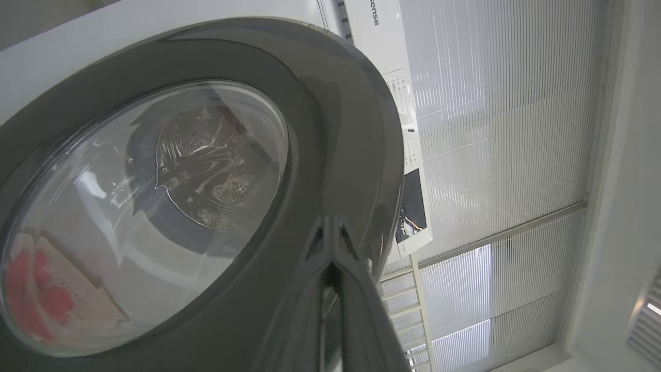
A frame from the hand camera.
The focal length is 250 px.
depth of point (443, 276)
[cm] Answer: approx. 175.0 centimetres
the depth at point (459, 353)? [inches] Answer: approx. 78.8 inches
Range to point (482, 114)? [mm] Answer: approx. 1418 millimetres
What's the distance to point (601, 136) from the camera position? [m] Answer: approx. 1.544 metres
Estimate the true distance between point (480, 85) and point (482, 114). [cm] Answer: approx. 16.1 centimetres
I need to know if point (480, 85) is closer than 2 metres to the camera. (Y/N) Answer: Y
